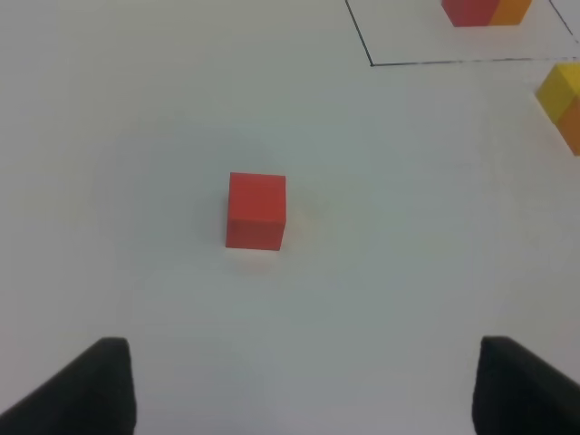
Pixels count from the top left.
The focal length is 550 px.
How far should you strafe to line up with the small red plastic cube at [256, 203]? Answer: That's 28 millimeters left.
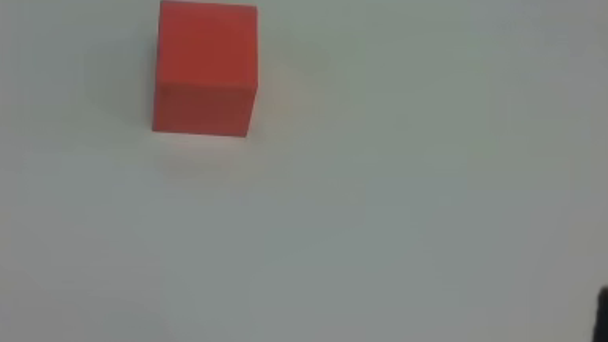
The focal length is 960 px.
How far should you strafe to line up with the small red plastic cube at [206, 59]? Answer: That's 28 millimeters left.
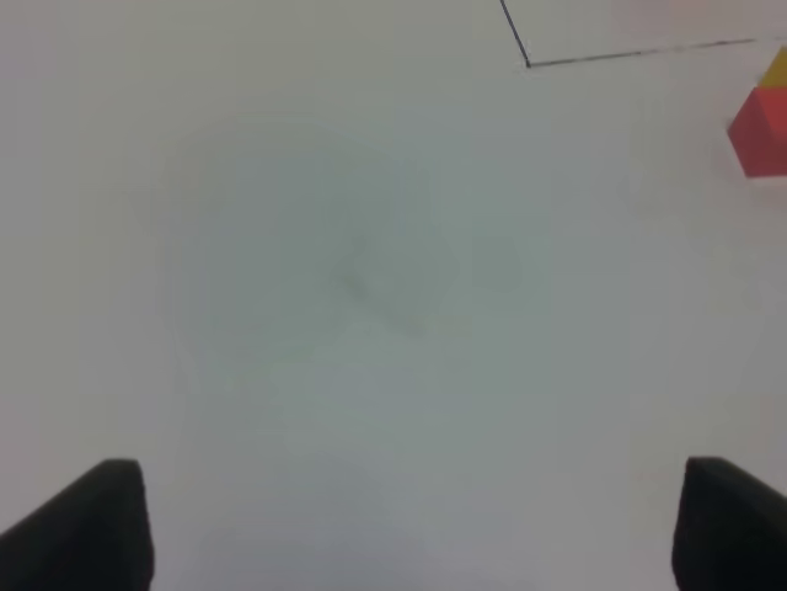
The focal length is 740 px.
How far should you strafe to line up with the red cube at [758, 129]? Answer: That's 223 millimeters right.
